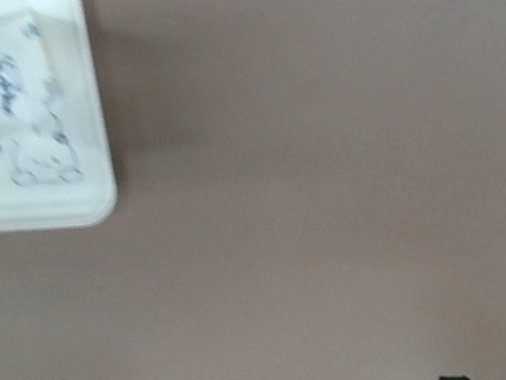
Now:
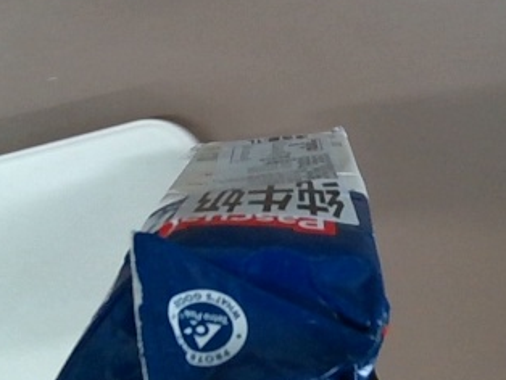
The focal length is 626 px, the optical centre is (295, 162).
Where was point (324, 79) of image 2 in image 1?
out of view
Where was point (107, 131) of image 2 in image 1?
out of view
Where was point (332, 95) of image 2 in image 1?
out of view
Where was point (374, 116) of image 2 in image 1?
out of view
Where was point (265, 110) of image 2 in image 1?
out of view
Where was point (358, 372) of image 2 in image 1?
on the gripper
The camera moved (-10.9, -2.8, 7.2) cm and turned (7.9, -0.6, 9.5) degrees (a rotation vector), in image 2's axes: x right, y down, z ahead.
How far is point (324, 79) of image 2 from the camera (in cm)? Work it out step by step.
In image 1: out of view, so can't triangulate
Depth by eye ≈ 39.9 cm
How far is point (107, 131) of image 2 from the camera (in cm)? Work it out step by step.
In image 1: out of view, so can't triangulate
Depth by eye ≈ 39.8 cm
